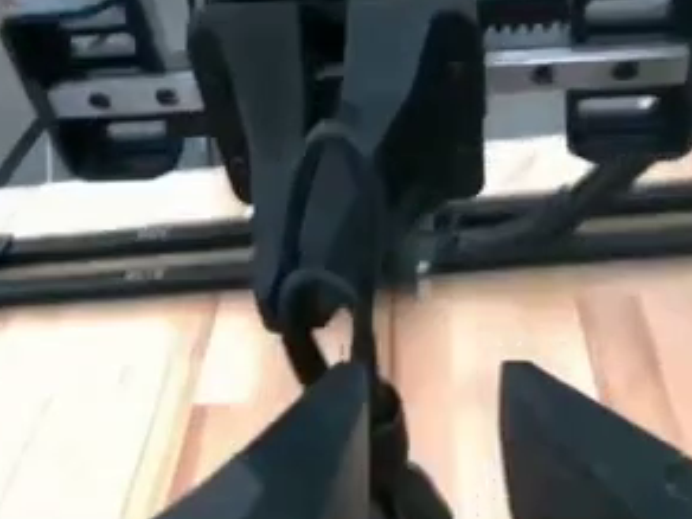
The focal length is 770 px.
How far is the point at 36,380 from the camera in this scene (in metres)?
0.592

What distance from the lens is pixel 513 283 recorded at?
592 millimetres

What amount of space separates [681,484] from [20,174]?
9.274ft

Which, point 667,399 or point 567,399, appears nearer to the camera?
point 567,399

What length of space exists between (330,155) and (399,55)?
0.030 meters

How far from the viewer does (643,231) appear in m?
0.594

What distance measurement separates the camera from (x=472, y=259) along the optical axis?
60.1 cm

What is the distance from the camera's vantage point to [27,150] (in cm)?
272.1

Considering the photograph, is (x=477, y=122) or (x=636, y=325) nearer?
(x=477, y=122)

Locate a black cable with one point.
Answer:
(375,456)

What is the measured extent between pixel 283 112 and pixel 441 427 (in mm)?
366

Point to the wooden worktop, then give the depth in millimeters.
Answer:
(79, 392), 574 millimeters

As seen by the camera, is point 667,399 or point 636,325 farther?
point 636,325

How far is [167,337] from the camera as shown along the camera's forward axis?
1.985ft

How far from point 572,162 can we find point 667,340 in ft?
0.743

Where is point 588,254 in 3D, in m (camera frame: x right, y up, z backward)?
(0.190, 0.004, -0.593)

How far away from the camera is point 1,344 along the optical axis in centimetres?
63.1

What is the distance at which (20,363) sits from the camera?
0.610m

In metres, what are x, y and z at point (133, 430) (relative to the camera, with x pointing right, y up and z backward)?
(-0.148, -0.120, -0.539)
